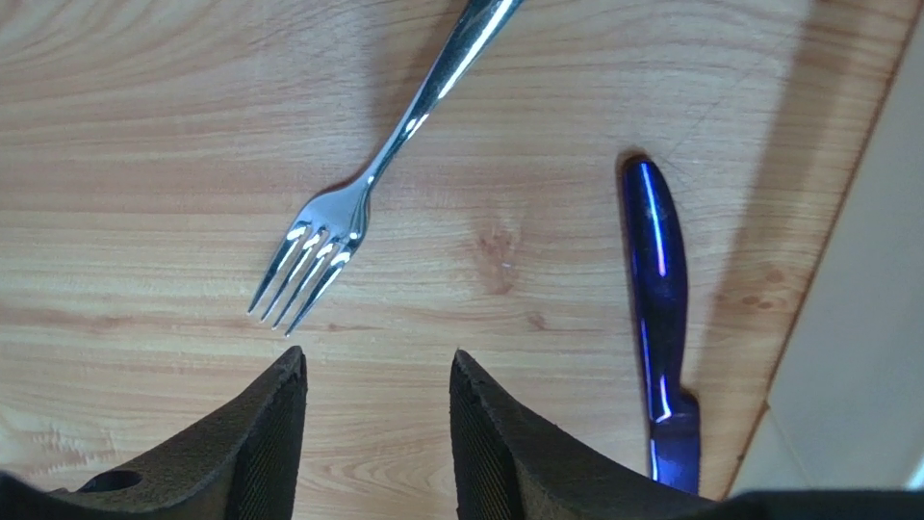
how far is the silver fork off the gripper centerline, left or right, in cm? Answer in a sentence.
To be in line with the silver fork, the fingertips should slide 0.4 cm right.
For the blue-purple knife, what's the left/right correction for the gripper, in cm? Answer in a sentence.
Seen from the wrist camera, the blue-purple knife is offset from the fingertips by 9.3 cm right.
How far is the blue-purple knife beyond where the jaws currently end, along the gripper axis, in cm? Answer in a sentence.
The fingertips would draw even with the blue-purple knife after a forward move of 5.1 cm.
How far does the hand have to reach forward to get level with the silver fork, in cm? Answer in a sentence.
The along-axis distance from the fingertips to the silver fork works out to 7.7 cm.
